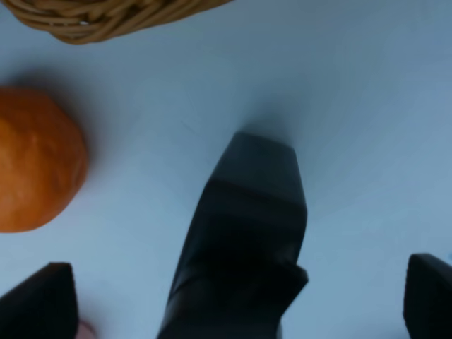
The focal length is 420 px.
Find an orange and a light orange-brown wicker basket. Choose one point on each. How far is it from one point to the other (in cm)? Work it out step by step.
Orange: at (43, 150), depth ≈ 18.9 cm
Light orange-brown wicker basket: at (75, 21), depth ≈ 17.5 cm
Offset in the image plane ≈ 5.5 cm
Depth offset = 18.9 − 17.5 = 1.4 cm
Straight-line distance = √(offset in the image plane² + depth offset²) = √(5.5² + 1.4²) = 5.7 cm
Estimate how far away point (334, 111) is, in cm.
22.8
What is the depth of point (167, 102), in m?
0.24
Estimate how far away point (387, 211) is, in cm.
23.6
